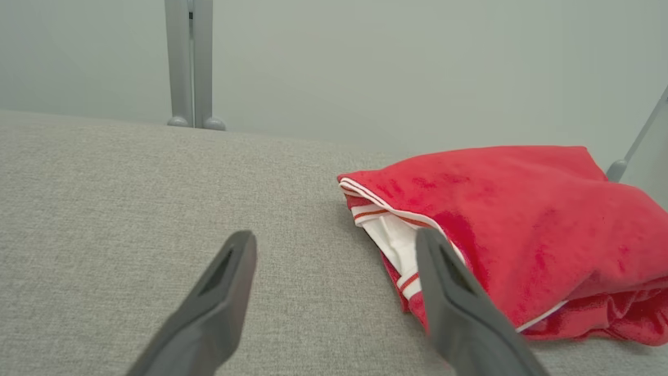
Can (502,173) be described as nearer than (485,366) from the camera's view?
No

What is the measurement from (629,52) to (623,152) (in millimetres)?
226

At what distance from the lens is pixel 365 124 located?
731mm

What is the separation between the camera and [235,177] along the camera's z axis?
1.124 ft

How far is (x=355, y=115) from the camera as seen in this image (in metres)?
0.719

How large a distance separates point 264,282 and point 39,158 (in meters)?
0.227

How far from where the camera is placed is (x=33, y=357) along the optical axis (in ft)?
0.598

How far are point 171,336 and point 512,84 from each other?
76.6 cm

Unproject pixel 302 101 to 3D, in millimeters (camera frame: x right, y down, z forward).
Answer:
(-54, -147, 692)

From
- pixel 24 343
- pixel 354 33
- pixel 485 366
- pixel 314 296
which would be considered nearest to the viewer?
pixel 485 366

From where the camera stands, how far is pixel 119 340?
7.80 inches

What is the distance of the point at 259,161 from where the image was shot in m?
0.377

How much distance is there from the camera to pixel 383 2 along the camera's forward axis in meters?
0.622

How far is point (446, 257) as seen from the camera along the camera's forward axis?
0.319 ft

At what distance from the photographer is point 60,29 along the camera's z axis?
0.578 metres

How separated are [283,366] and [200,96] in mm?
547

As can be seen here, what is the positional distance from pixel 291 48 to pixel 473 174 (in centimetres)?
45.0

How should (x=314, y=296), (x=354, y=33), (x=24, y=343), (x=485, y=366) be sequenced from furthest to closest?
(x=354, y=33), (x=314, y=296), (x=24, y=343), (x=485, y=366)

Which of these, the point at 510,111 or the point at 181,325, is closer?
the point at 181,325

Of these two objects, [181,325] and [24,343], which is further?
[24,343]

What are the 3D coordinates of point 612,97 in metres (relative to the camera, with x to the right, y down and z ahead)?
(0.520, -0.168, 0.768)

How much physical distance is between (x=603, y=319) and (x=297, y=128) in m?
0.559

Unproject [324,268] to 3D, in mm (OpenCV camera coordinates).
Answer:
(-7, 55, 270)
